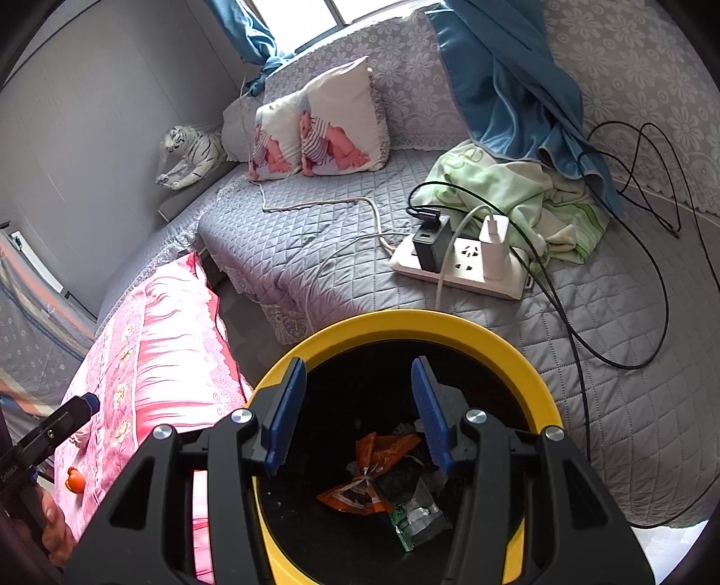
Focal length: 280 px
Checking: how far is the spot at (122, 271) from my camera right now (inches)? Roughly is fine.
Approximately 59 in.

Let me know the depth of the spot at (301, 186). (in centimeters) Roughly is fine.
It's 88 cm away.

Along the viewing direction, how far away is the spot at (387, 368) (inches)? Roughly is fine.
About 10 in.

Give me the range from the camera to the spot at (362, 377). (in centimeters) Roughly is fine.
I'd estimate 26 cm.

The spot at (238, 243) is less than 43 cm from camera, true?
no

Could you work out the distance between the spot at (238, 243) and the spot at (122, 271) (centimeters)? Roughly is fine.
I'd say 162 cm.

